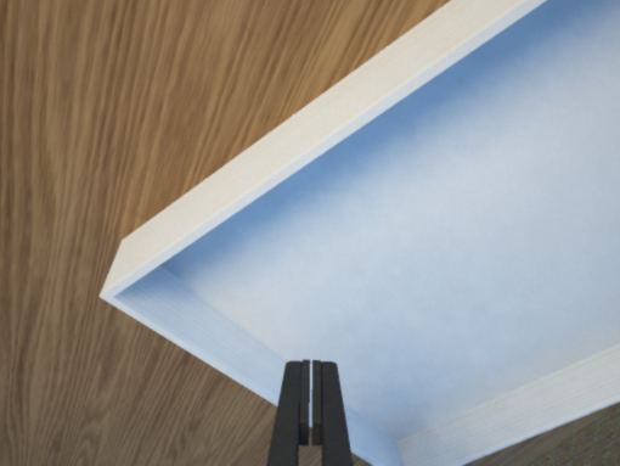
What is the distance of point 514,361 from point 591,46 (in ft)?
0.786

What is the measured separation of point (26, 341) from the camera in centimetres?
23.3

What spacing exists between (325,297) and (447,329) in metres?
0.100

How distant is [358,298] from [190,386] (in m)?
0.140

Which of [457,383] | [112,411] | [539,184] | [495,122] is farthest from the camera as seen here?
[457,383]

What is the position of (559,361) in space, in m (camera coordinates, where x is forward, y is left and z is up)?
(0.325, -0.208, -0.107)

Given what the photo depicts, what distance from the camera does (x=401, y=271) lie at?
0.237m

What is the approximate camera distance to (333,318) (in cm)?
25.3

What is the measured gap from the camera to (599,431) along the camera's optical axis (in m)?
2.130

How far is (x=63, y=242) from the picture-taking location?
196 millimetres

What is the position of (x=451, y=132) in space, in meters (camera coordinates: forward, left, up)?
(0.185, -0.067, 0.048)

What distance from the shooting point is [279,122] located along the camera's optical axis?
0.174m

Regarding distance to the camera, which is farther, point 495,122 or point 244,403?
point 244,403

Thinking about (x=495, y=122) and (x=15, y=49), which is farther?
(x=495, y=122)

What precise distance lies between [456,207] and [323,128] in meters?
0.103

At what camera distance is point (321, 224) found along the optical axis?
0.207 metres

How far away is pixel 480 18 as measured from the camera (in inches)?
5.11
